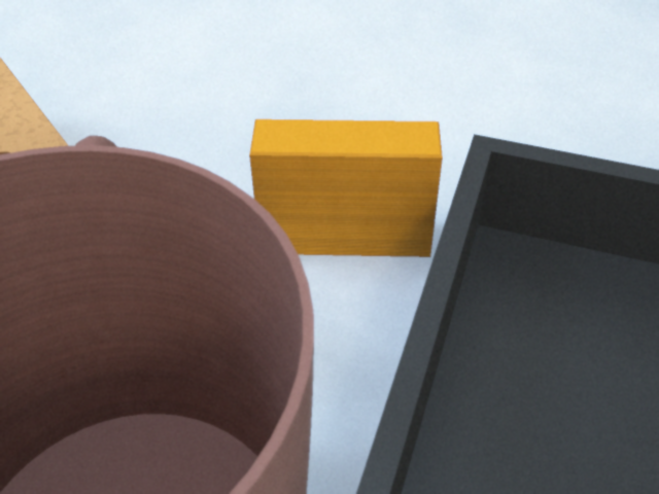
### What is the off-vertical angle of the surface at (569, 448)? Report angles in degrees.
90

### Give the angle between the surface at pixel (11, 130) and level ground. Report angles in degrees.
0

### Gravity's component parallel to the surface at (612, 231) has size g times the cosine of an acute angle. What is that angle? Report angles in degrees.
0

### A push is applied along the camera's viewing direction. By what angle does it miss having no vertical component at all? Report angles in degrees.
47

